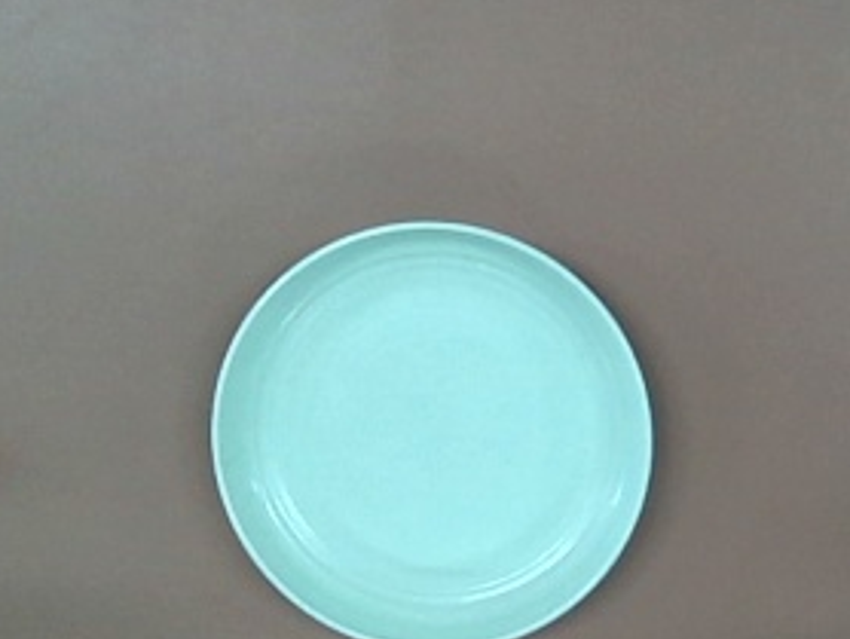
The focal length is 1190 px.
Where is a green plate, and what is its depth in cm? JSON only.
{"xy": [432, 435], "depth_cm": 55.2}
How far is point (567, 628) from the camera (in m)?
0.573
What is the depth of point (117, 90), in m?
0.533
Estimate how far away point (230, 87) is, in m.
0.532
